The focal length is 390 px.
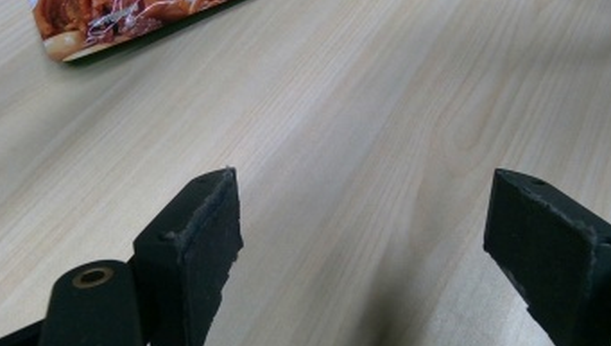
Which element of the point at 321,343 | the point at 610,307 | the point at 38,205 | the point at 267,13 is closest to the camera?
the point at 610,307

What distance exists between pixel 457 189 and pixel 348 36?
9.8cm

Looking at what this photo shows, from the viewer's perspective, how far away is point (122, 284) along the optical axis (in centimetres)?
6.6

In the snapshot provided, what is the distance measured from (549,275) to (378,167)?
89 millimetres

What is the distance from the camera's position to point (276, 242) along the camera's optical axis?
0.480 ft

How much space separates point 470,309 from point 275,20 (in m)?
0.167

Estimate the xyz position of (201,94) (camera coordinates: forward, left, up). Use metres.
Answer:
(0.186, 0.048, 0.037)

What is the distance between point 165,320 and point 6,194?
0.136 meters

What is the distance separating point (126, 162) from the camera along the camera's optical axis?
0.555ft

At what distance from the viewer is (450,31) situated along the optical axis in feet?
0.641

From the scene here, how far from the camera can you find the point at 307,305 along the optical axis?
13.4cm

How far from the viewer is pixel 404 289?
13.4 cm

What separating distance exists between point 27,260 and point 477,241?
16.7cm

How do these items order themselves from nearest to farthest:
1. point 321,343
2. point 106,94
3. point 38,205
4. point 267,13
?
point 321,343, point 38,205, point 106,94, point 267,13

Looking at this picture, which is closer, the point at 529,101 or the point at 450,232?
the point at 450,232

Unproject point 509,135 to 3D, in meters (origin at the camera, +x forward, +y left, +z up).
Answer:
(0.162, -0.088, 0.016)

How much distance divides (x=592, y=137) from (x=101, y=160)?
21.0cm

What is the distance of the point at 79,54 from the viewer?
0.632ft

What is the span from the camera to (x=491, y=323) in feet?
0.413

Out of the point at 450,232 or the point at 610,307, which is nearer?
the point at 610,307

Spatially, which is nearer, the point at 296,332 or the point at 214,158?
the point at 296,332

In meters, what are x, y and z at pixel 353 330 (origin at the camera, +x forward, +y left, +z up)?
(0.129, -0.016, -0.052)

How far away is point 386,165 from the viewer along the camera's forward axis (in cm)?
15.9
